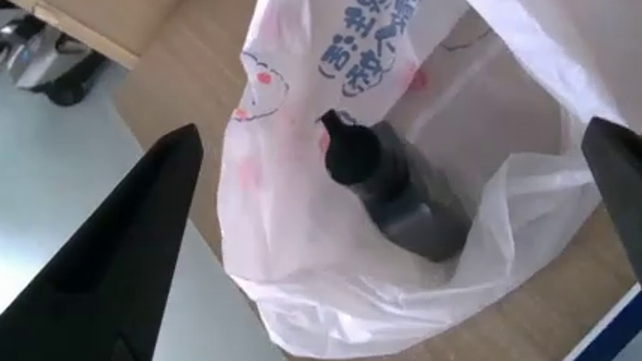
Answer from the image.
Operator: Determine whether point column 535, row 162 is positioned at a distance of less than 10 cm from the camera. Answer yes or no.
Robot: no
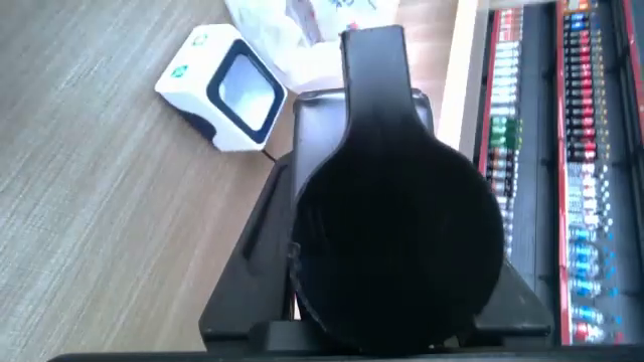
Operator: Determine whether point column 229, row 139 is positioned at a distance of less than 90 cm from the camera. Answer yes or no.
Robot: yes
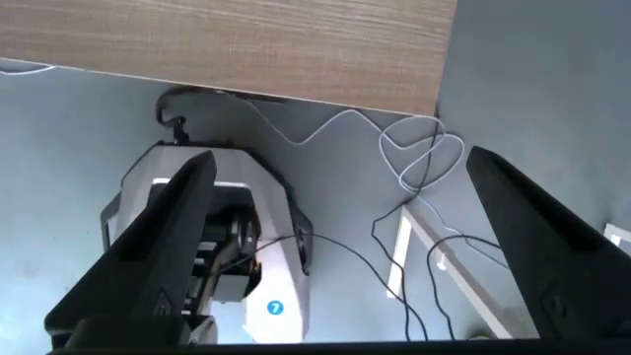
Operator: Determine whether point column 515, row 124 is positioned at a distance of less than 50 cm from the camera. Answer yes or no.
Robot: no
